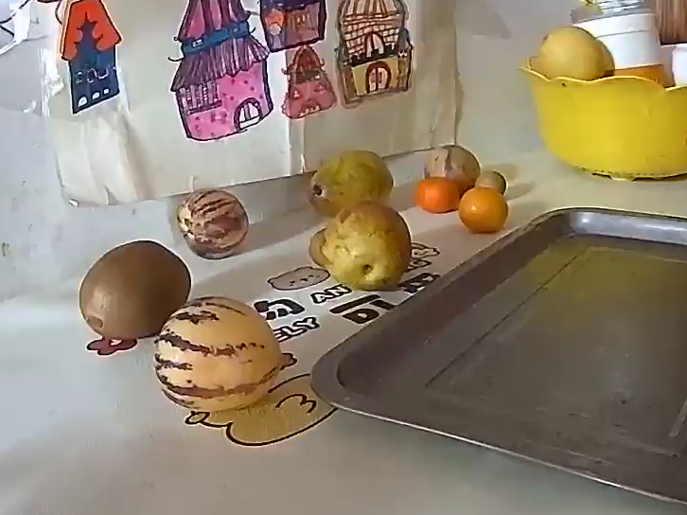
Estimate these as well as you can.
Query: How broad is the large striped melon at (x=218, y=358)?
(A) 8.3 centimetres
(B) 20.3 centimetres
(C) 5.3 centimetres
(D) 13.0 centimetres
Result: C
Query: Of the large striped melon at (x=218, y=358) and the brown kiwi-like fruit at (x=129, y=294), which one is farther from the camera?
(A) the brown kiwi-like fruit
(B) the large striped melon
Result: A
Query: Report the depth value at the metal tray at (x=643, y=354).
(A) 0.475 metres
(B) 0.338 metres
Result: B
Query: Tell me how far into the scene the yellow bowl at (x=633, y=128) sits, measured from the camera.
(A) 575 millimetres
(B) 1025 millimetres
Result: A
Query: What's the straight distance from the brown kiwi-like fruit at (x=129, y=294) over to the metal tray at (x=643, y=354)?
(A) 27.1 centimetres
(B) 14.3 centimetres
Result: A
